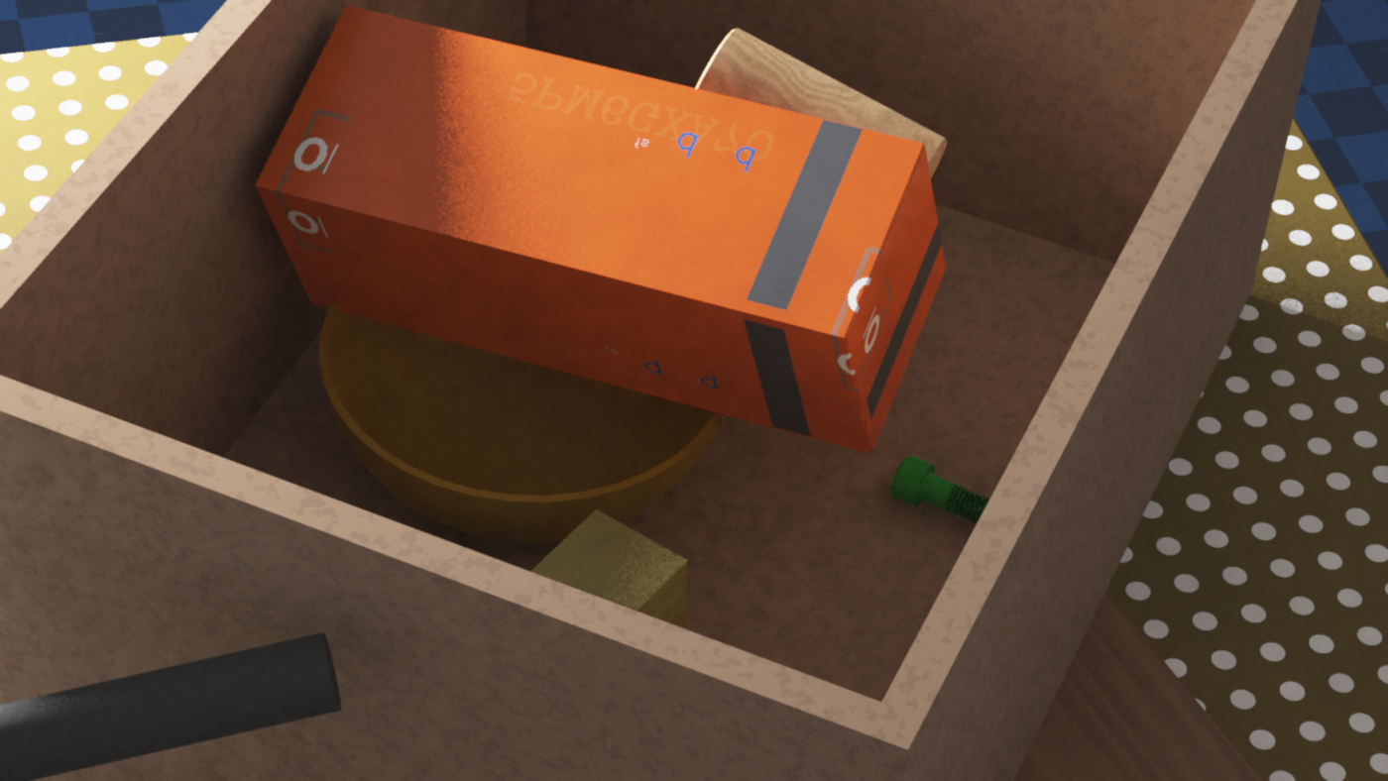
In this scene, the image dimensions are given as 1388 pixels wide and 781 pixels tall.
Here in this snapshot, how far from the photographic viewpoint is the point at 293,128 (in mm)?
1118

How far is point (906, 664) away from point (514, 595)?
0.343 feet

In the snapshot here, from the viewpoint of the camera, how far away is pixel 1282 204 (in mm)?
1324

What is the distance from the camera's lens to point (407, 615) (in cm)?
94.7

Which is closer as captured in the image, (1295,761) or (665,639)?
(665,639)

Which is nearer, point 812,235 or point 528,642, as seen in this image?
point 528,642

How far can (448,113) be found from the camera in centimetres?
111.2

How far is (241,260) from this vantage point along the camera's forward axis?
3.759 ft

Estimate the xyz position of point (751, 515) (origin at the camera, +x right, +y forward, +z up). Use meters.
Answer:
(0.019, 1.184, -0.042)

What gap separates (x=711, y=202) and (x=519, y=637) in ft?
0.652

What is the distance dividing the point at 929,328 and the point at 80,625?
0.368m

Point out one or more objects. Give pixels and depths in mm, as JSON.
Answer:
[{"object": "bolt", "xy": [935, 490], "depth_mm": 1183}]

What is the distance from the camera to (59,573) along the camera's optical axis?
1.000m

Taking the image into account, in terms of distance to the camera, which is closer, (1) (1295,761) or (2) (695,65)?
(1) (1295,761)

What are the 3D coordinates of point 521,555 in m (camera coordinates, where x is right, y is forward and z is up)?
(-0.057, 1.165, -0.055)

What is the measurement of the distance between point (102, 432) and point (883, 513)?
32.3 cm

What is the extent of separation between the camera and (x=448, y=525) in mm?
1140

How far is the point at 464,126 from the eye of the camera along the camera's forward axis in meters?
1.109
